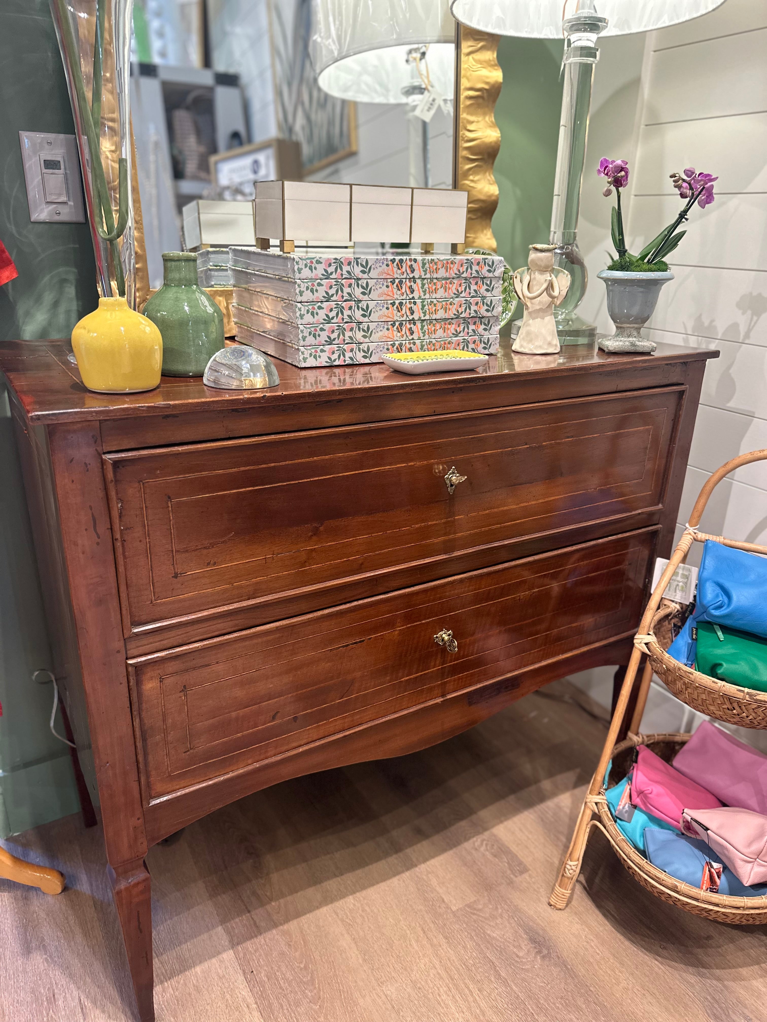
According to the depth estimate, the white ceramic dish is 1.2 metres from the camera.
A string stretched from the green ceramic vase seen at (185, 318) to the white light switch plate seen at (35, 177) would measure 0.4 metres.
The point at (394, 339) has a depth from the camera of 1.2 metres.
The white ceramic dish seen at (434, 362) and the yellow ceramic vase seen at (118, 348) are 0.4 metres apart.
